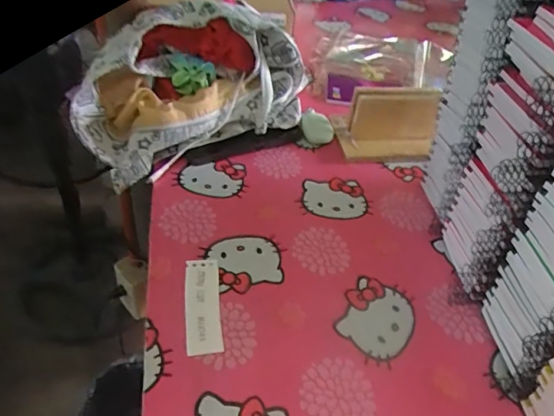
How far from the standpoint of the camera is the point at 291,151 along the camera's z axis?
642mm

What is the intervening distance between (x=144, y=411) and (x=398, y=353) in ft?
0.735

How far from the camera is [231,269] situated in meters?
0.482

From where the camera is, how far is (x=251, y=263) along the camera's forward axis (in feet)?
1.605

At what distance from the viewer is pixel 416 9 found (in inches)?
45.39

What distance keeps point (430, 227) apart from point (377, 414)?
9.41 inches

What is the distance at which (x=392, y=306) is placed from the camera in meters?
0.467

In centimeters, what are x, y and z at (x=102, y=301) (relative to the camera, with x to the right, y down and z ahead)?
(-46.8, 25.0, 127.6)

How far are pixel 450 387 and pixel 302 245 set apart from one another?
0.199m

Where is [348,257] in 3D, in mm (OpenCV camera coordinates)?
(77, 53, 499)

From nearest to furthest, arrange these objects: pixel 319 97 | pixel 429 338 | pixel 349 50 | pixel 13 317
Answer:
pixel 429 338 → pixel 319 97 → pixel 349 50 → pixel 13 317

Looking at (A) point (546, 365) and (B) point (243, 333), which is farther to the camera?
(B) point (243, 333)

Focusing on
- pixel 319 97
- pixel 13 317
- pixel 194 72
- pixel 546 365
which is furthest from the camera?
pixel 13 317

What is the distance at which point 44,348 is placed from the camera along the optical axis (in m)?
1.280

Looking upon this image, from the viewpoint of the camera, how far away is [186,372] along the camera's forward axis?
40.1cm

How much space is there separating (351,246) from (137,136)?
0.951 feet

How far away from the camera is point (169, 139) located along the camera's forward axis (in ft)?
1.877

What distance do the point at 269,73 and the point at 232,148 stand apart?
116 millimetres

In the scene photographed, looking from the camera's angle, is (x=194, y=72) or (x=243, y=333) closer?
(x=243, y=333)

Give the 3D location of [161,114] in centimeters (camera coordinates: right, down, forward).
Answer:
(-14.1, -11.5, 57.8)

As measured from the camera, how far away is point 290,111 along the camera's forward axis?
2.160ft

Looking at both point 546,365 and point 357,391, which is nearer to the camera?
point 546,365

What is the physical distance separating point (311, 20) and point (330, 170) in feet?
1.860
